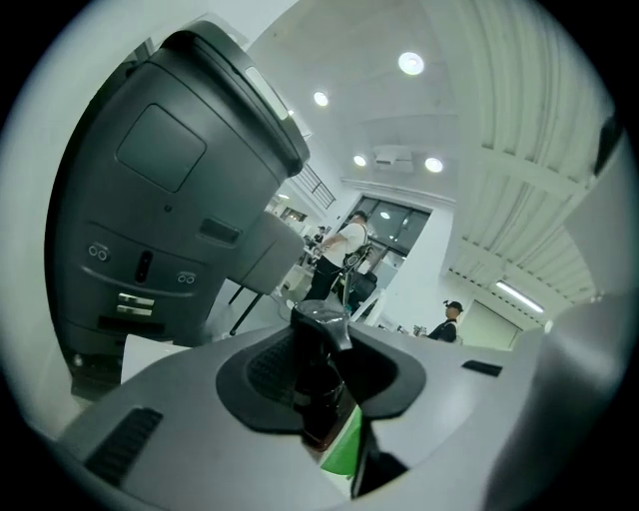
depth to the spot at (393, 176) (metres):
4.73
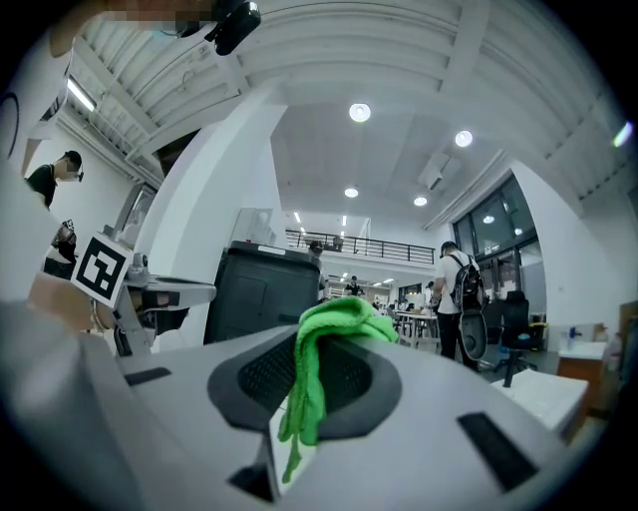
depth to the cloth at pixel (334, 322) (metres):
0.08
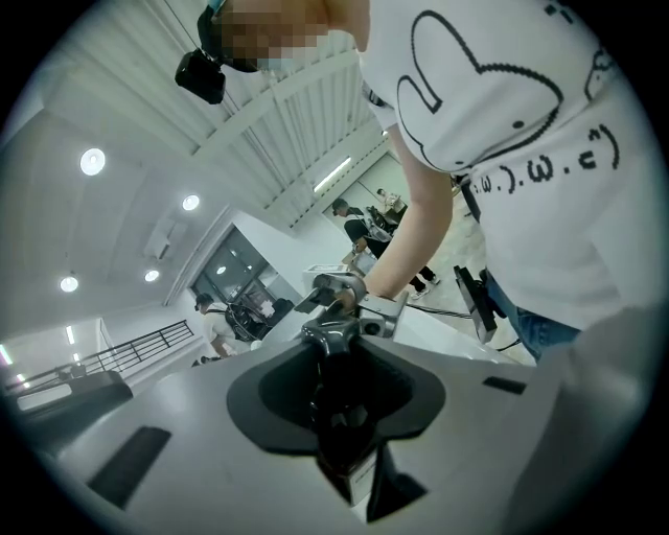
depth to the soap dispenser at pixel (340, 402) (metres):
0.09
